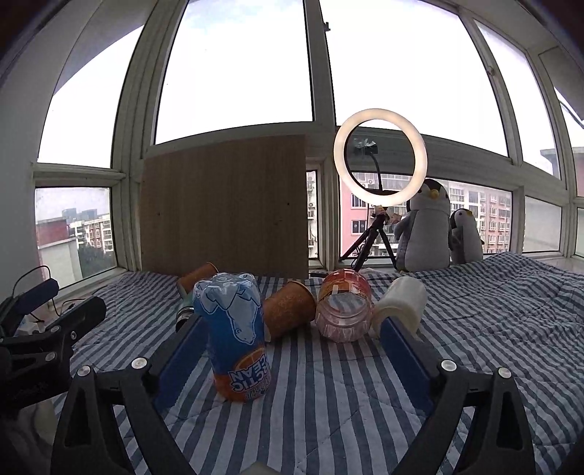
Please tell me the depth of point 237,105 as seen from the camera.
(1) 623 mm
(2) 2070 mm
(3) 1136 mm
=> (1) 623 mm
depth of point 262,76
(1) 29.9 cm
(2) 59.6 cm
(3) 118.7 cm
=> (2) 59.6 cm
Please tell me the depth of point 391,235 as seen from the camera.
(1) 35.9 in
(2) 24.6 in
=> (2) 24.6 in
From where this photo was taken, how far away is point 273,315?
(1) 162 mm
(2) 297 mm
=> (2) 297 mm
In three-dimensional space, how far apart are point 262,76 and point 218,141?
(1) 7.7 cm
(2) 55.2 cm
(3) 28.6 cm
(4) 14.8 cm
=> (3) 28.6 cm
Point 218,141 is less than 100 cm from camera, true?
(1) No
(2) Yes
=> (2) Yes
